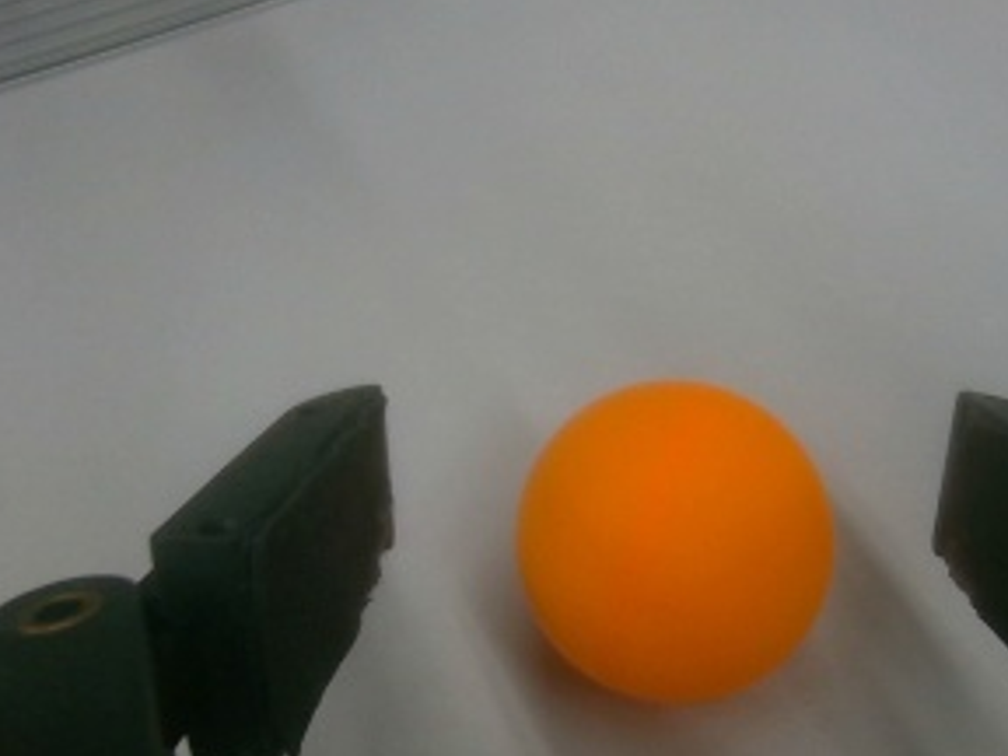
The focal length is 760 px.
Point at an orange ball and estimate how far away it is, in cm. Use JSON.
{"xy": [677, 540], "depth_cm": 8.5}
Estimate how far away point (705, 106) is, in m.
0.180
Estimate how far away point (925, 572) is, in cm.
11.7
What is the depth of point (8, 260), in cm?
15.7
